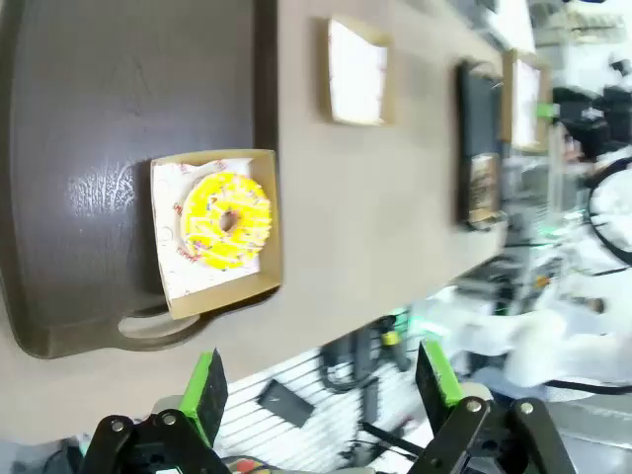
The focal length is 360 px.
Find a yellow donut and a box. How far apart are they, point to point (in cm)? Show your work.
Yellow donut: at (227, 221), depth: about 33.1 cm
Box: at (231, 291), depth: about 35.6 cm
Offset in the image plane: about 7.0 cm
Depth offset = 35.6 - 33.1 = 2.5 cm
Distance = sqrt(offset in the image plane^2 + depth offset^2) = sqrt(7.0^2 + 2.5^2) = 7.4 cm
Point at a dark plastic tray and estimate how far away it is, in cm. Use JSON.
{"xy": [115, 84], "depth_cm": 26.6}
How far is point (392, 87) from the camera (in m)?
0.51
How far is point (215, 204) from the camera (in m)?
0.32
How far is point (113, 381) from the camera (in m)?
0.30
